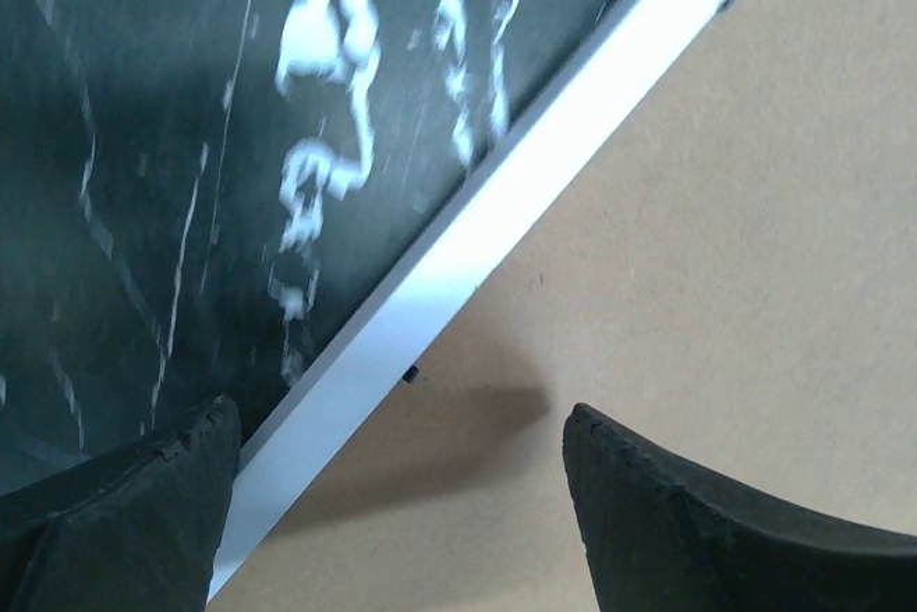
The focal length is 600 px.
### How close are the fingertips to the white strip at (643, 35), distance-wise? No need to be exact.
That's about 4 inches.

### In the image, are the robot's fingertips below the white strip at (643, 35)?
Yes.

